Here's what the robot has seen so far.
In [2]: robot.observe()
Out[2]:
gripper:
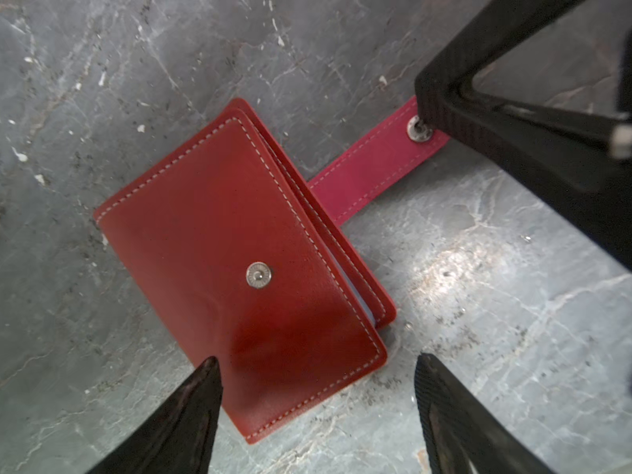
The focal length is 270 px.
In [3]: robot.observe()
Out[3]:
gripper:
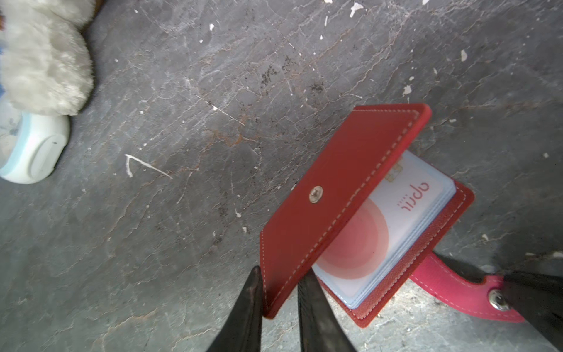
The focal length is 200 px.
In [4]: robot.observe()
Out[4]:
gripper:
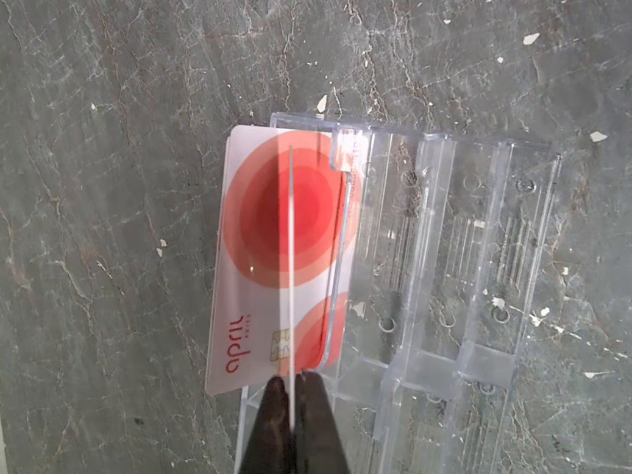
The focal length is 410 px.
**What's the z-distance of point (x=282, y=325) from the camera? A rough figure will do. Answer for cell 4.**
Approximately 158 mm.

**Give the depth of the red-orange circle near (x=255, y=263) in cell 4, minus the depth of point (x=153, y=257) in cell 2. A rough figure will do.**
43 mm.

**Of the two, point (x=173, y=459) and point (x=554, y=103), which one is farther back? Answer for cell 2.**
Point (x=554, y=103).

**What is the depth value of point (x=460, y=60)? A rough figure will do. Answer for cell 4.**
Approximately 195 mm.

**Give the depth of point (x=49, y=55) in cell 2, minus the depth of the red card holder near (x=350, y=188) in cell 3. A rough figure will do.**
36 mm.

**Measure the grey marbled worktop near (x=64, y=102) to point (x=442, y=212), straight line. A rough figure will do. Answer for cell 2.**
Approximately 171 mm.

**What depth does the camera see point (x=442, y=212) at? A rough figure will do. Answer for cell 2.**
Approximately 107 mm.

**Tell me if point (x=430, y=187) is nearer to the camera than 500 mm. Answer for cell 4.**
Yes.

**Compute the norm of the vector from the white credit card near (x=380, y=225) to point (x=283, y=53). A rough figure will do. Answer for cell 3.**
Approximately 145 mm.

